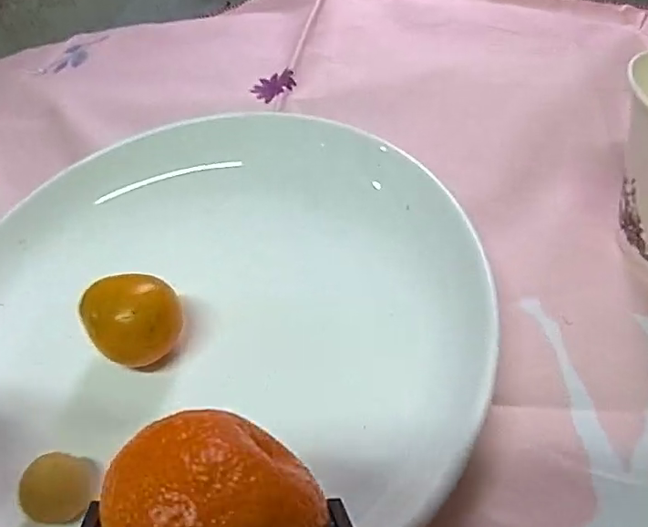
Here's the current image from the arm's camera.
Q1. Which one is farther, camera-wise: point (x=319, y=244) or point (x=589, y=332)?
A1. point (x=319, y=244)

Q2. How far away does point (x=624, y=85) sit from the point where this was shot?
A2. 30.2 centimeters

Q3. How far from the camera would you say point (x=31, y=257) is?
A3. 27.0 centimeters

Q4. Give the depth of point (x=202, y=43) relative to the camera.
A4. 41.2 centimeters

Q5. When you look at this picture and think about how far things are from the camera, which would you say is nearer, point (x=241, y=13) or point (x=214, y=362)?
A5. point (x=214, y=362)

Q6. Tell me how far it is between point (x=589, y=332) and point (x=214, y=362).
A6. 15.5 centimeters

